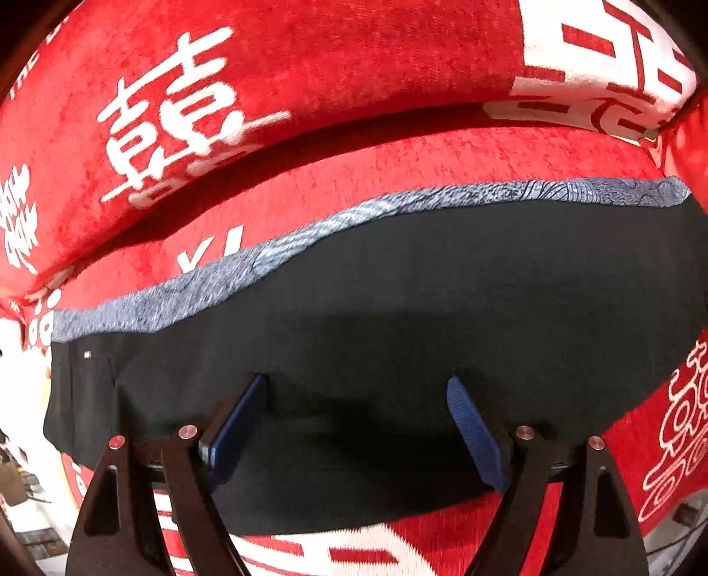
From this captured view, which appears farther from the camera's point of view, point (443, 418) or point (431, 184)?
point (431, 184)

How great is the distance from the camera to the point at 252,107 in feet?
0.468

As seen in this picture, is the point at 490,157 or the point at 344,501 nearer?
the point at 344,501

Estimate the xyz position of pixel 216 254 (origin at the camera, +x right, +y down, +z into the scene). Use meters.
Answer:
(-0.116, -0.038, 0.202)

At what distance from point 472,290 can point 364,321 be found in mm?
52

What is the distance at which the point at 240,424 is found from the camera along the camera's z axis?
81mm

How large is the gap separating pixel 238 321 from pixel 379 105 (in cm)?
17.1

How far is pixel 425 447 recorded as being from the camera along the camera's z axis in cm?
10.2

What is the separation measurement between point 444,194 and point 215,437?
0.490 feet

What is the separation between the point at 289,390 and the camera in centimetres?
11.5

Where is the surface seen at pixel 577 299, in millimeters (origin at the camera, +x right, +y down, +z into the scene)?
(114, -1, 107)

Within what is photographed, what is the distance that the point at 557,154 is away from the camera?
0.541ft

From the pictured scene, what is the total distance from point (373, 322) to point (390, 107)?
15.6 cm

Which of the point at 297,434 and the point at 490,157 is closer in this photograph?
the point at 297,434

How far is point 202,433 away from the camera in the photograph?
6.8 cm

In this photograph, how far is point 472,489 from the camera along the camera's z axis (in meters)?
0.090

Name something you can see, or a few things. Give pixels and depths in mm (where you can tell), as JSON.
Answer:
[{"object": "black pants", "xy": [421, 319], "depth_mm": 120}, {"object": "seat", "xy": [443, 160], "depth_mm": 180}, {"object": "blue-grey patterned strip", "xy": [310, 231]}]

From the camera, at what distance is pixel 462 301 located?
118 millimetres
